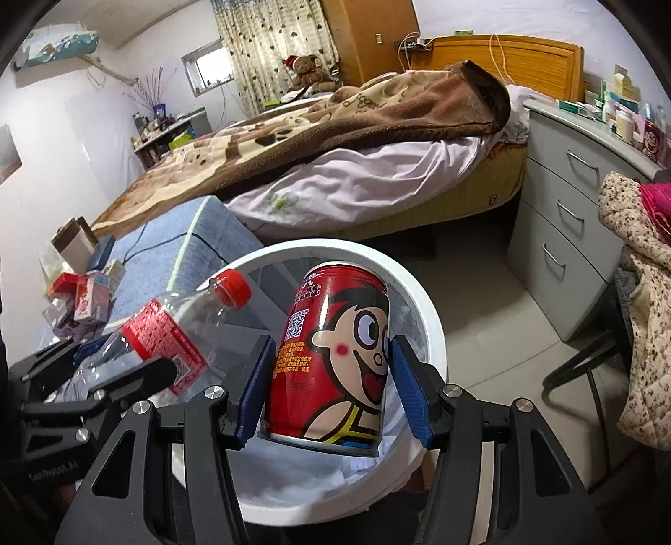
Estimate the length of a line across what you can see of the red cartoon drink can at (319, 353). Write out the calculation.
Real size: about 4.5 cm
Edge pixels: (280, 346), (388, 367)
Size in pixels = sqrt((388 - 280)^2 + (367 - 346)^2) = 110 px
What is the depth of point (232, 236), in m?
0.446
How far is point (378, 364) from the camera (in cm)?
9.5
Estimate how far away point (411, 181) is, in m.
0.497
